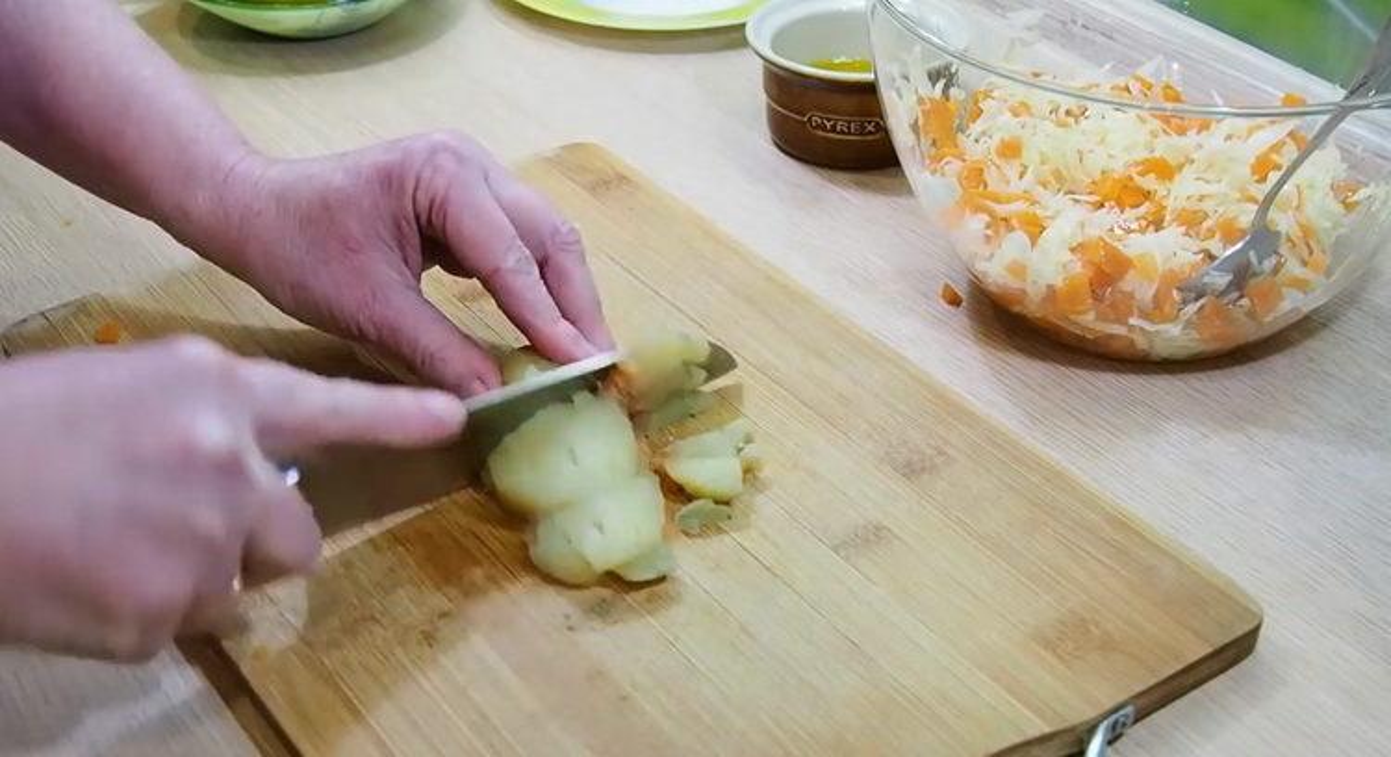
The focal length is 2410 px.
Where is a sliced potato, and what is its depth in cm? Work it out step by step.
Location: (564, 455)
Edge pixels: (494, 487), (631, 425)
Apparent span = √((631 − 494)² + (487 − 425)²) = 150 px
True span ≈ 5.7 cm
Depth = focal length × true span / apparent span = 2410 × 5.7 / 150 = 91.6 cm
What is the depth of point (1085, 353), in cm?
104.1
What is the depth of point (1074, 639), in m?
0.88
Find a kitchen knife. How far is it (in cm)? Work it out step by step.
Location: (457, 459)
Edge pixels: (312, 503), (713, 344)
Apparent span = √((713 − 312)² + (503 − 344)²) = 431 px
True span ≈ 16.4 cm
Depth = focal length × true span / apparent span = 2410 × 16.4 / 431 = 91.7 cm
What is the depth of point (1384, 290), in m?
1.10
